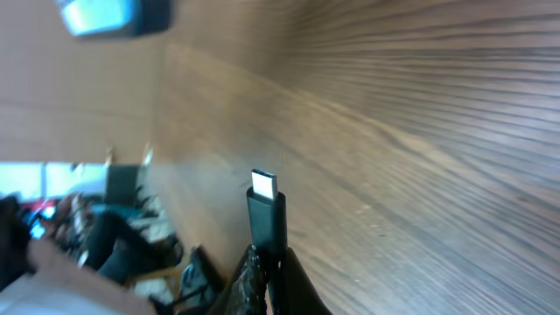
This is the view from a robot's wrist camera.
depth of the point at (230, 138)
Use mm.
About 503 mm from the camera.

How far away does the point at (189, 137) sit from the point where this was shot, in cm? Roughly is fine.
About 64 cm.

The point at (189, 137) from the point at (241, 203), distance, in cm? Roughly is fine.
It comes to 25 cm.

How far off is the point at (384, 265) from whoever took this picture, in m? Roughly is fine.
Roughly 0.27 m from the viewpoint.

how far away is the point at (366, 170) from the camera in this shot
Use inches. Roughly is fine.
Looks like 11 in.

